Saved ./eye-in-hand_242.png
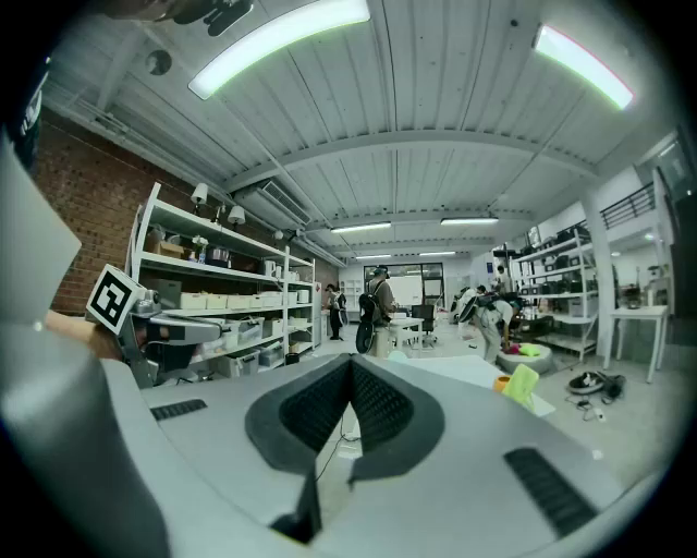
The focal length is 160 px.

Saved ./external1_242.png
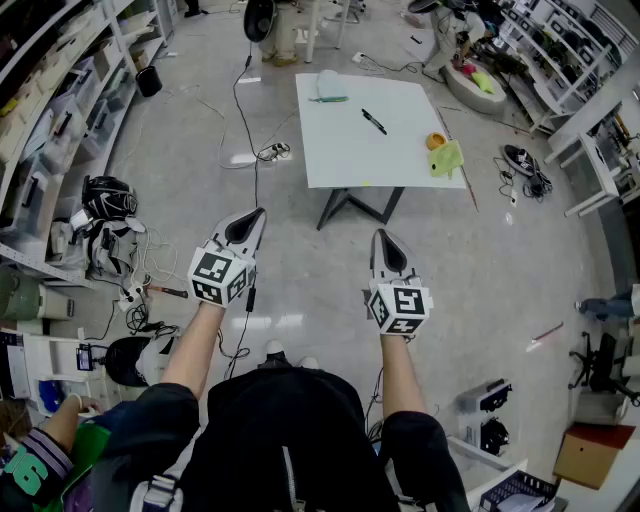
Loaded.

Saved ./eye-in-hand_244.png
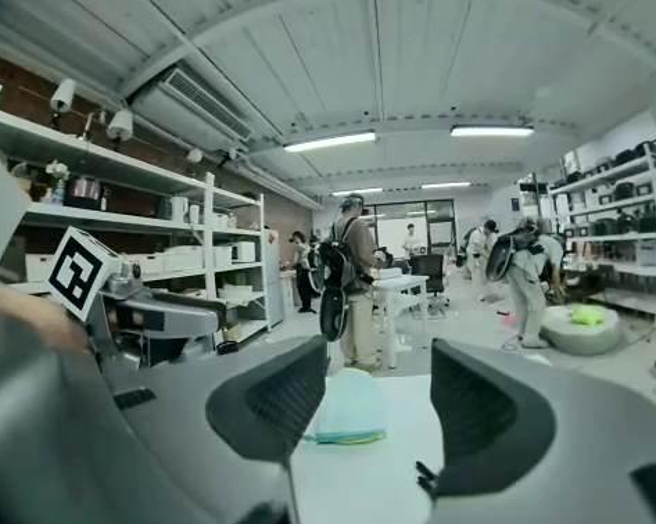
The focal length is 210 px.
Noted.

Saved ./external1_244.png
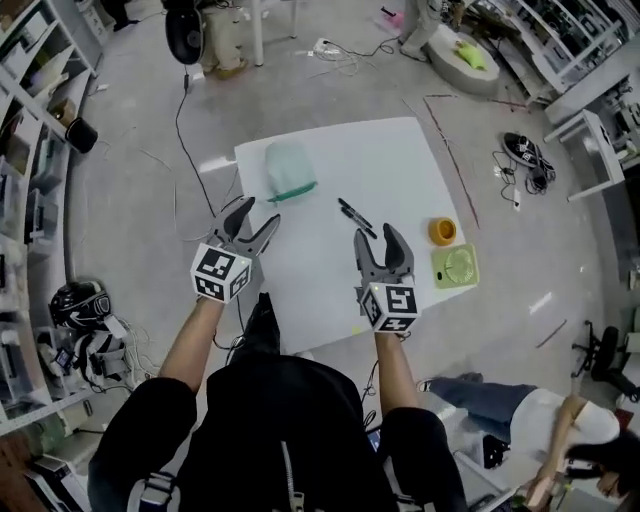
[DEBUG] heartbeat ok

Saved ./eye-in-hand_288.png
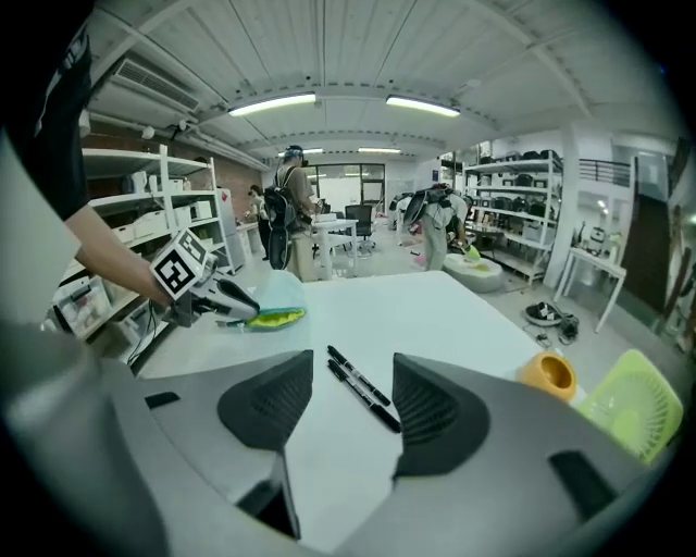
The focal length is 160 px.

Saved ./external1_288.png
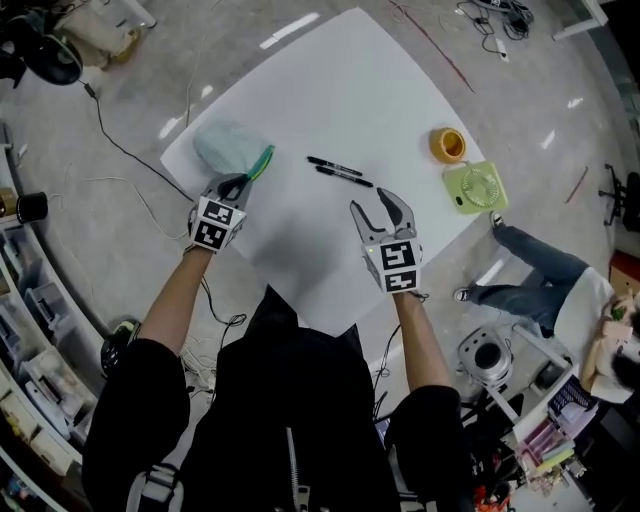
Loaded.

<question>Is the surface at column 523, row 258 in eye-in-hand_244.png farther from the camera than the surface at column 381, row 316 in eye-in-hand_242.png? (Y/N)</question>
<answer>N</answer>
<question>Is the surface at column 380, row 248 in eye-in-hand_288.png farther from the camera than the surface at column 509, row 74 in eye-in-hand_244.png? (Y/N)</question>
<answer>Y</answer>
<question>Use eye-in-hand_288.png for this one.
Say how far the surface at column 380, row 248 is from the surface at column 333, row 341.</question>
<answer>3.46 m</answer>
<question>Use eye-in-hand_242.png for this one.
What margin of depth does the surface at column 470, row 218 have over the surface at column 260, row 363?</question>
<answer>0.59 m</answer>
